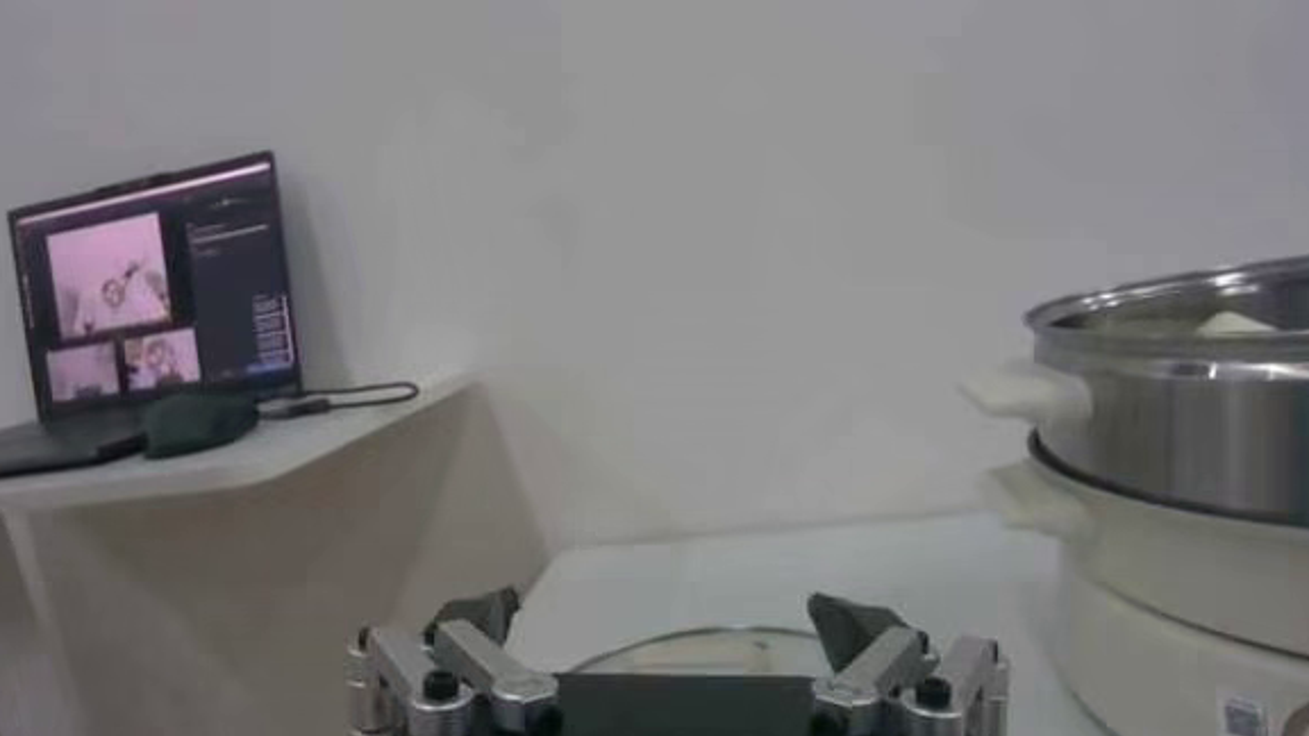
**How long does the handle seen at 1030,394 measure from end to end?**
63 millimeters

**How do the laptop and the handle seen at 1030,394 compare, which is closer to the camera?**
The handle

